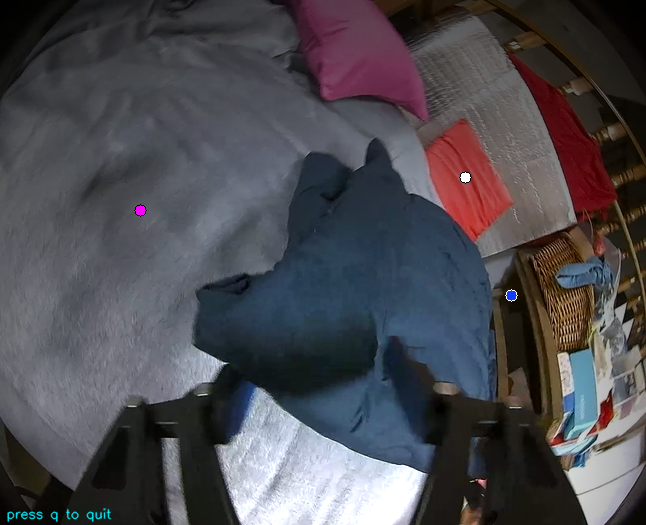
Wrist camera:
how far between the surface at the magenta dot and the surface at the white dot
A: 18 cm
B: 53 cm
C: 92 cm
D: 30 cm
C

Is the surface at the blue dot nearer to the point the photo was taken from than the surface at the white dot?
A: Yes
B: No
B

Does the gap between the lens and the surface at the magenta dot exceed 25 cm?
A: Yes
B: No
B

